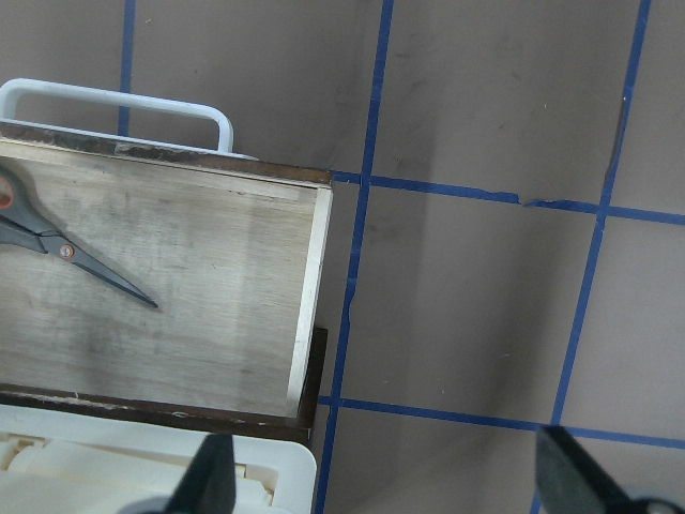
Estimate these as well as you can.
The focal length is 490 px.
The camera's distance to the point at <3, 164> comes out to 381 millimeters.
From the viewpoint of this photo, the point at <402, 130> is 487 millimeters away.
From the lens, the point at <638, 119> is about 481 millimeters away.
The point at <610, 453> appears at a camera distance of 543 millimeters.
